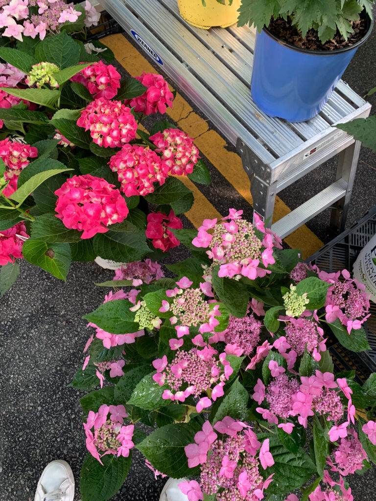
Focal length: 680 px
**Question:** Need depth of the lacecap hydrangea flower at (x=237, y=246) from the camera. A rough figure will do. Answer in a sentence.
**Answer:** The distance between the lens and the lacecap hydrangea flower at (x=237, y=246) is 4 ft.

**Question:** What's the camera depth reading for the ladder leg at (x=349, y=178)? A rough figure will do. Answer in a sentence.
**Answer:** The z-distance from the camera to the ladder leg at (x=349, y=178) is 7 ft.

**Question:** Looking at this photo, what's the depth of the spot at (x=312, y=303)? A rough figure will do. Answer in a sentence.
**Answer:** In camera coordinates, the spot at (x=312, y=303) has a depth of 5 ft.

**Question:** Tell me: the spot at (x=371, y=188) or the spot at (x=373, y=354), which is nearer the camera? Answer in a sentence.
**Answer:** Comparing the spot at (x=371, y=188) and the spot at (x=373, y=354), the smaller distance from the camera belongs to the spot at (x=373, y=354).

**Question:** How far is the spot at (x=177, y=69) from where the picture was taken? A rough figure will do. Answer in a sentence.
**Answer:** The camera is separated from the spot at (x=177, y=69) by 6 ft.

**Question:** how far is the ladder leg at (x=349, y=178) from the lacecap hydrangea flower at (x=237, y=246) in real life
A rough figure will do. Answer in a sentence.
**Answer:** The lacecap hydrangea flower at (x=237, y=246) and the ladder leg at (x=349, y=178) are 3 ft apart.

